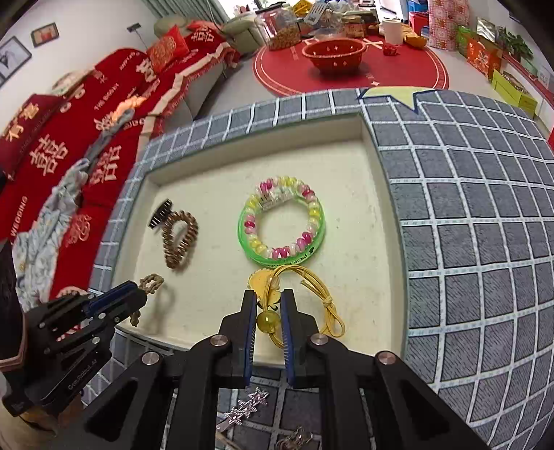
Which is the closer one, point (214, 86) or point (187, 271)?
point (187, 271)

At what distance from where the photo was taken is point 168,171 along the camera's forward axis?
0.271 m

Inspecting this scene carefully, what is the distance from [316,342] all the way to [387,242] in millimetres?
116

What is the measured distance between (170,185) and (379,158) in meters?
0.264

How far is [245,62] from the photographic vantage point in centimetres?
187.8

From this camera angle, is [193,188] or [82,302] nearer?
[82,302]

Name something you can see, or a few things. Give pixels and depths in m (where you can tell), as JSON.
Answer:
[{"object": "yellow bead", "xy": [267, 321], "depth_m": 0.112}, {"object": "cream tray", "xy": [363, 247], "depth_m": 0.163}, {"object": "black clip", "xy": [160, 213], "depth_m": 0.238}, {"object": "gold pendant", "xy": [259, 279], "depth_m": 0.129}, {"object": "copper bead bracelet", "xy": [180, 238]}, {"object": "grey mat", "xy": [472, 211]}]

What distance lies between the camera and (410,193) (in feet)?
0.560

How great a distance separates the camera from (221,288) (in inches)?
7.32

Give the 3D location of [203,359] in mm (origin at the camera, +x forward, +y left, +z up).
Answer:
(60, 24, -44)

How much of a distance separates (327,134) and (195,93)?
141.3 cm

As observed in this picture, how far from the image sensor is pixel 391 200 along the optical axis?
0.143 meters

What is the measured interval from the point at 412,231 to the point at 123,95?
1.910 m

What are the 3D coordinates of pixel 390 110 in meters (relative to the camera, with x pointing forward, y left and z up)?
(0.222, -0.140, 0.142)

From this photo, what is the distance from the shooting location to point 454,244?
138 millimetres

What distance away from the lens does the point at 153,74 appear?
1.409 metres

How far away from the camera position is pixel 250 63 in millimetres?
1828

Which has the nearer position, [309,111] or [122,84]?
[309,111]
